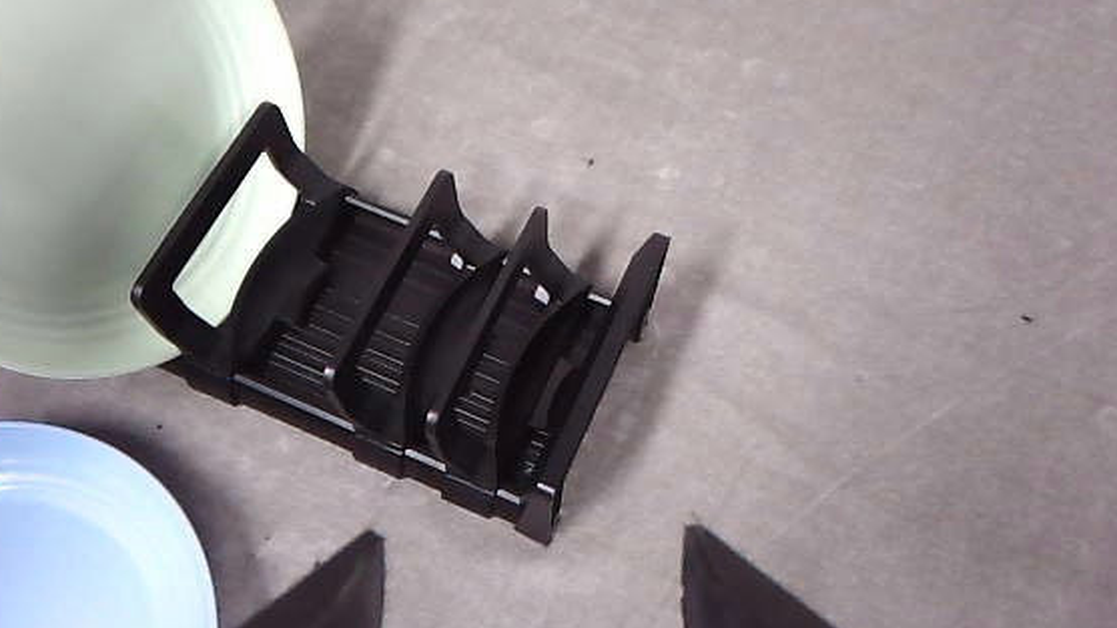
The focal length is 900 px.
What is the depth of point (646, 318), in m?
0.423
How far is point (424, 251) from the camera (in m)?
0.419
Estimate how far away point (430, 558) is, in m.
0.381
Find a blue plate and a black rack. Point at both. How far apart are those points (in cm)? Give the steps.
Blue plate: at (45, 584), depth ≈ 37.4 cm
Black rack: at (432, 350), depth ≈ 37.6 cm
Offset across the image ≈ 18.6 cm
Depth offset = 37.6 - 37.4 = 0.2 cm
Straight-line distance = √(offset across the image² + depth offset²) = √(18.6² + 0.2²) = 18.6 cm
